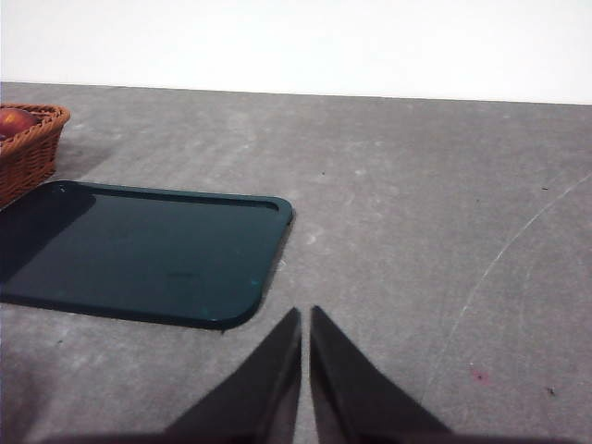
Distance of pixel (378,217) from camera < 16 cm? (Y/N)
N
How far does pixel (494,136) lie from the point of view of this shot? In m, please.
0.540 m
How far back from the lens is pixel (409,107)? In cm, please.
64.0 cm
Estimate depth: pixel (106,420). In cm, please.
22.3 cm
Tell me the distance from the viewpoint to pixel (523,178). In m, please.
0.445 m
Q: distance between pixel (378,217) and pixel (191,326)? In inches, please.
7.6 in
